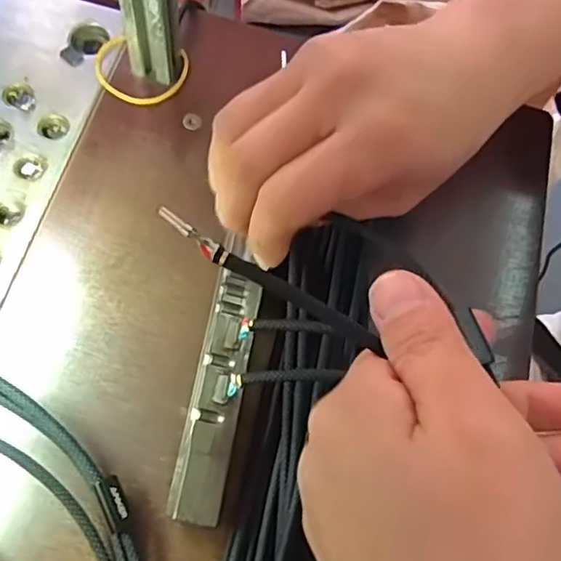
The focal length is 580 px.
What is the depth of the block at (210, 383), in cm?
23.4
